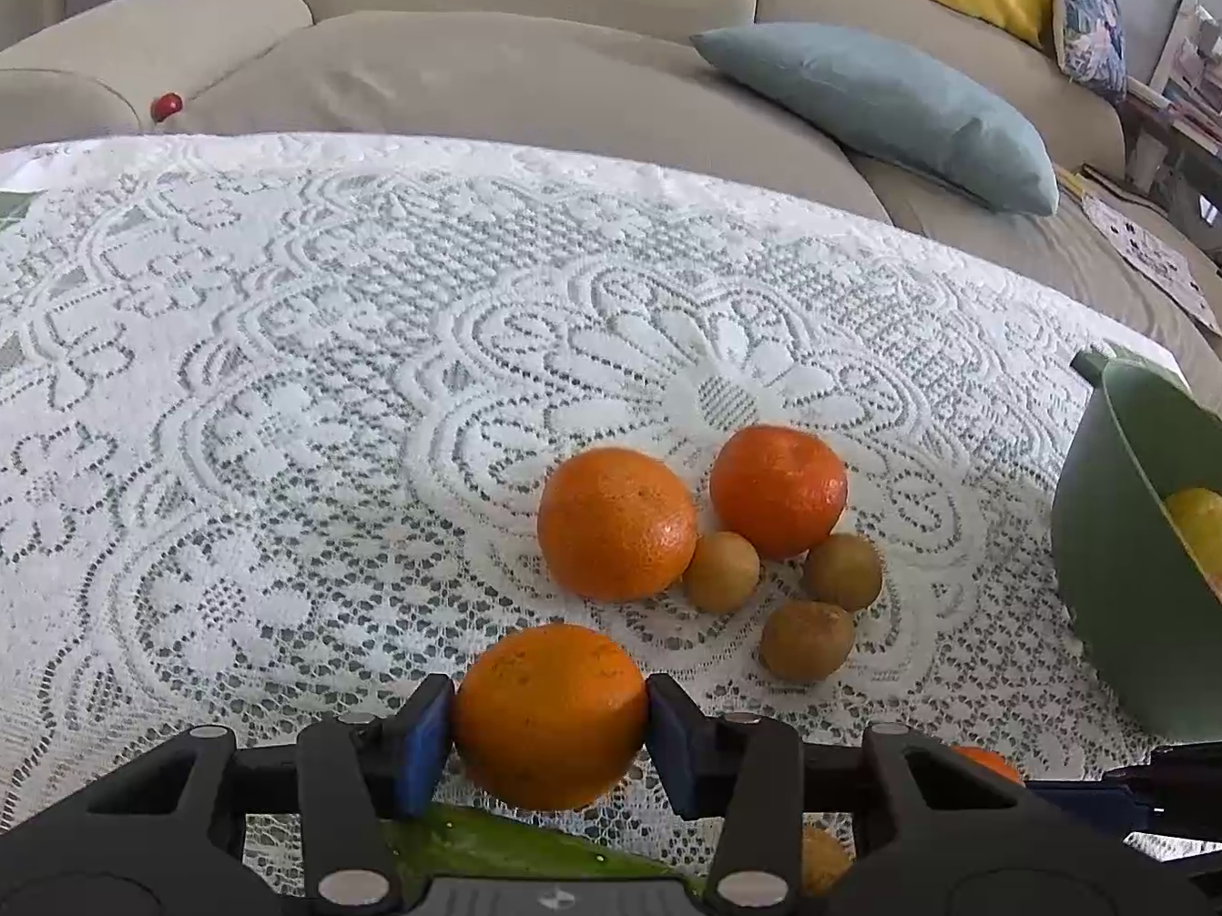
Measure the straight-line distance from the big orange at pixel [549, 716] to the blue cushion at pixel [878, 95]. Answer in centimeters. Roughly is fine. Spell it out.
Answer:
Seventy-five centimetres
Edge to edge, how wide is the big orange at pixel [549, 716]? Answer in centimeters. Roughly is fine. Spell it out.
Answer:
Four centimetres
ok so the blue cushion at pixel [878, 95] and the big orange at pixel [549, 716], which one is further away from the camera in this shot
Answer:
The blue cushion
